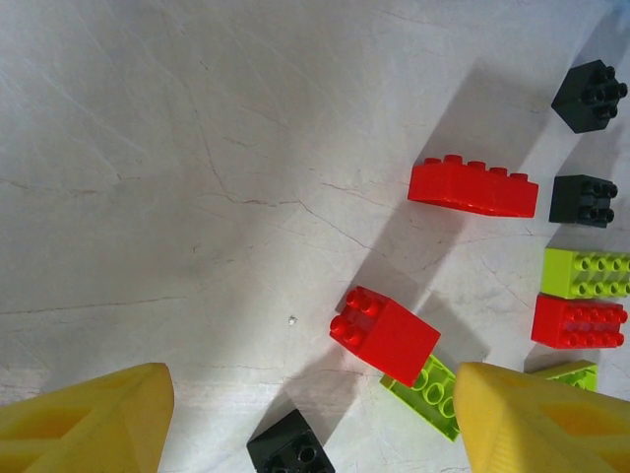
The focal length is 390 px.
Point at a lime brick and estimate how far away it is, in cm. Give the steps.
Position in the image: (423, 389)
Endpoints: (415, 411), (450, 369)
Apparent size = √((450 − 415)² + (411 − 369)²) = 55 px
Real size ≈ 3.1 cm
Distance = focal length × real size / apparent size = 390 × 3.1 / 55 = 22.0 cm
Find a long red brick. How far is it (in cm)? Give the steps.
Position in the image: (472, 187)
Endpoints: (412, 173), (536, 199)
Apparent size = √((536 − 412)² + (199 − 173)²) = 127 px
Real size ≈ 6.9 cm
Distance = focal length × real size / apparent size = 390 × 6.9 / 127 = 21.2 cm
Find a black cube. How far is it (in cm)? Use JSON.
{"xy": [288, 448], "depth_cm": 18.3}
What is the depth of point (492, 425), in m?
0.08
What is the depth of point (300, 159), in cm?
19.3
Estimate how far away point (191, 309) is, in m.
0.18
